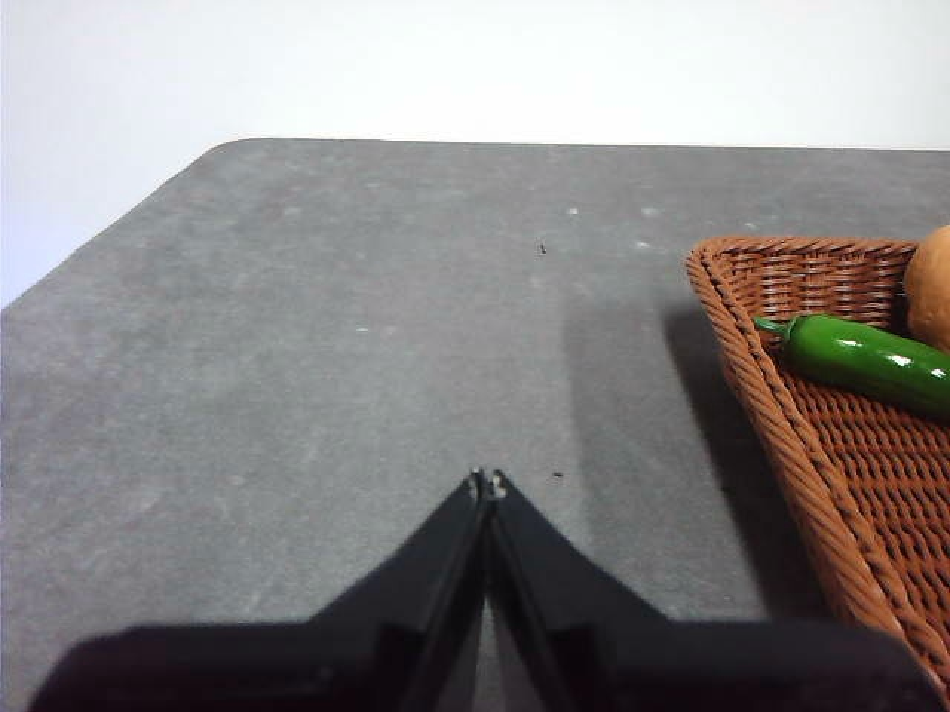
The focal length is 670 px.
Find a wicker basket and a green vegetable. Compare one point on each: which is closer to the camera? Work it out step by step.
Wicker basket: pixel (772, 402), depth ≈ 24.4 cm
Green vegetable: pixel (869, 361), depth ≈ 31.2 cm
Compare the depths: 24.4 < 31.2
Answer: wicker basket
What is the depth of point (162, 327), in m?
0.403
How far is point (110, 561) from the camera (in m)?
0.259
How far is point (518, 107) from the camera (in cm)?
71.3
